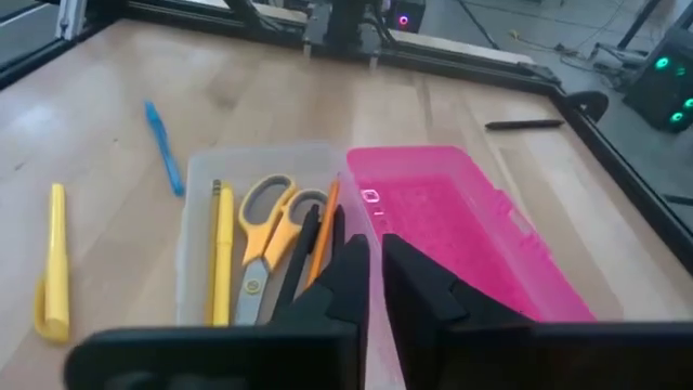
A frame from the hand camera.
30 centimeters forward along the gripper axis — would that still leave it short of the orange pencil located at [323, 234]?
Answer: nope
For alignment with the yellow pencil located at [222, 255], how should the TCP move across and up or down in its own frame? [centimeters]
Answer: The sideways and vertical offset from the gripper's axis to the yellow pencil located at [222, 255] is 9.8 centimeters left and 7.3 centimeters down.
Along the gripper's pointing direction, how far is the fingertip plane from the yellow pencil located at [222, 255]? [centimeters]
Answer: To be level with the yellow pencil located at [222, 255], the gripper must still advance 12.2 centimeters.
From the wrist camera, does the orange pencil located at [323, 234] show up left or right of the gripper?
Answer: The lateral correction needed for the orange pencil located at [323, 234] is to the left.
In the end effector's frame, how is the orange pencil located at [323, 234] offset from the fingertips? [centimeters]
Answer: Measured from the fingertips in the gripper frame, the orange pencil located at [323, 234] lies 2.8 centimeters left, 7.1 centimeters down and 15.1 centimeters forward.
